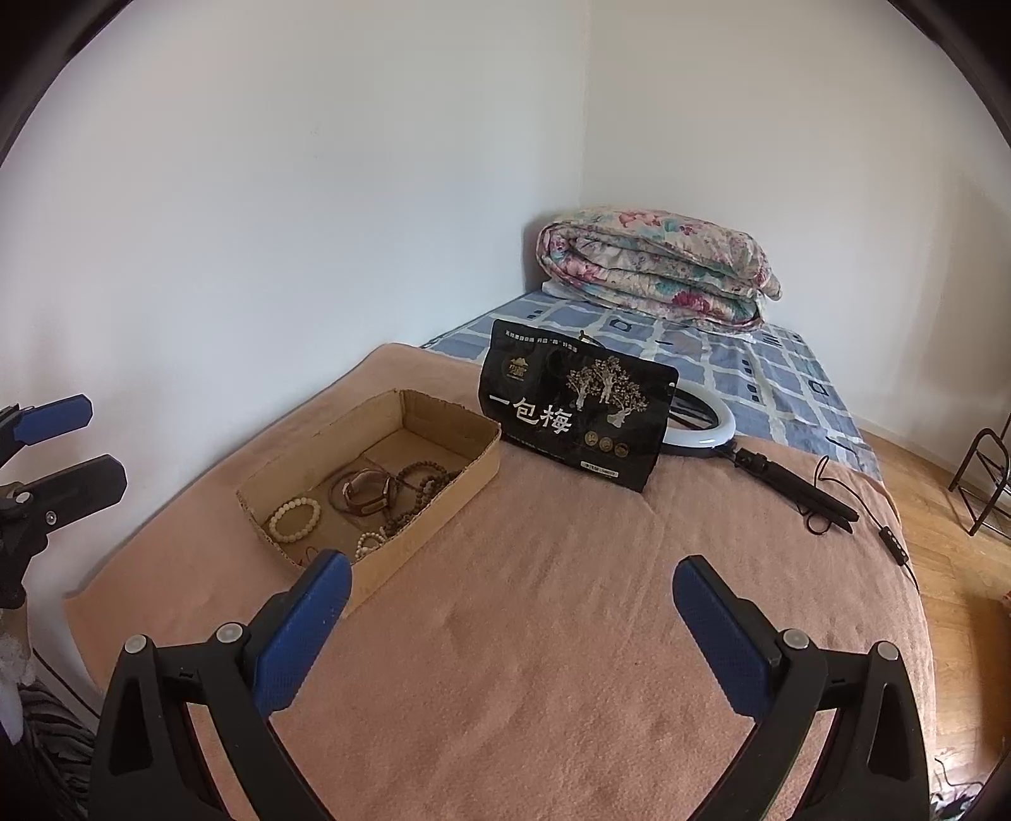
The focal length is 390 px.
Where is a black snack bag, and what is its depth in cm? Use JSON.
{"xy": [587, 406], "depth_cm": 44.3}
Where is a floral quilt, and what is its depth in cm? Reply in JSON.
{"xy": [679, 269], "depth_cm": 96.6}
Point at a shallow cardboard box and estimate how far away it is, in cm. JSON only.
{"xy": [398, 429], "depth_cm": 51.3}
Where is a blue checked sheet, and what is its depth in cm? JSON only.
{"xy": [781, 397], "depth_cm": 70.1}
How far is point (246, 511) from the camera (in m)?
0.299
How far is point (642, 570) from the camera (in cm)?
34.7
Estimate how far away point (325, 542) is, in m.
0.348
